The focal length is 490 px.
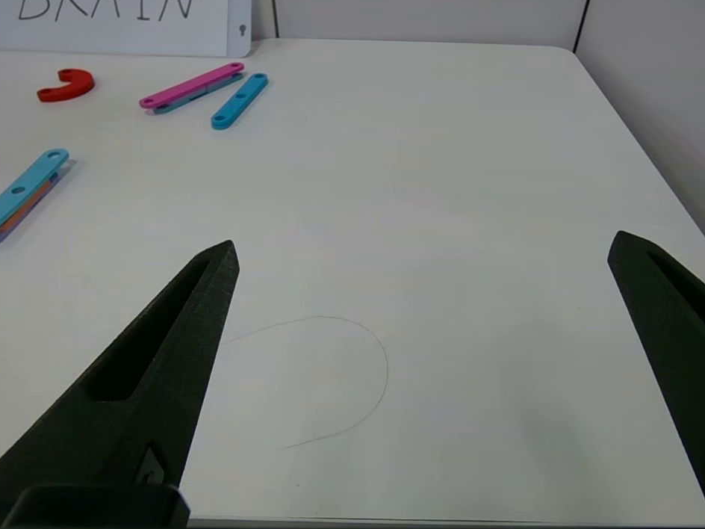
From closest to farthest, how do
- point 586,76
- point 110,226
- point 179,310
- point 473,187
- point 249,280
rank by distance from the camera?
1. point 179,310
2. point 249,280
3. point 110,226
4. point 473,187
5. point 586,76

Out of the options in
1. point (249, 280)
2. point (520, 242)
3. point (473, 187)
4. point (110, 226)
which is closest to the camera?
point (249, 280)

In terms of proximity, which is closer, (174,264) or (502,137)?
(174,264)

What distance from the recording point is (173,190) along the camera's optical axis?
0.391 m

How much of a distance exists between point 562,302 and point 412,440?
0.133m

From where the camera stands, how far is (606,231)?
1.126 ft

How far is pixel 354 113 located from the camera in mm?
485

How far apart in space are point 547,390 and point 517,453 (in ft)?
0.137

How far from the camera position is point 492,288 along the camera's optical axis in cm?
30.3

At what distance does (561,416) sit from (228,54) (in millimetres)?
552

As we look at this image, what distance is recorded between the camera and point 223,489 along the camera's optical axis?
0.714ft

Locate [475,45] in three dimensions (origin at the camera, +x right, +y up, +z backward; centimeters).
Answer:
(16.2, 28.8, -63.1)

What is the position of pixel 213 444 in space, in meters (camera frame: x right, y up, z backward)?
(-0.065, -0.085, -0.233)

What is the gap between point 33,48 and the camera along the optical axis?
2.030 ft

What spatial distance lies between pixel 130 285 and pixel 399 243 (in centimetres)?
17.6

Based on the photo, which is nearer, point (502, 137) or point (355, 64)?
point (502, 137)

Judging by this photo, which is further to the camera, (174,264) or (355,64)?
(355,64)

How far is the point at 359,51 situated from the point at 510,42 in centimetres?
20.2

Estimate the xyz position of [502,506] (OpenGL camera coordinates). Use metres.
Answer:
(0.065, -0.105, -0.205)

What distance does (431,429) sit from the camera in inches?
9.18

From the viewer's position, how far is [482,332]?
27.7 cm

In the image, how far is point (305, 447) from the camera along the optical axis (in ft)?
0.753

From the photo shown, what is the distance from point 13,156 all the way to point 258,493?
15.18 inches
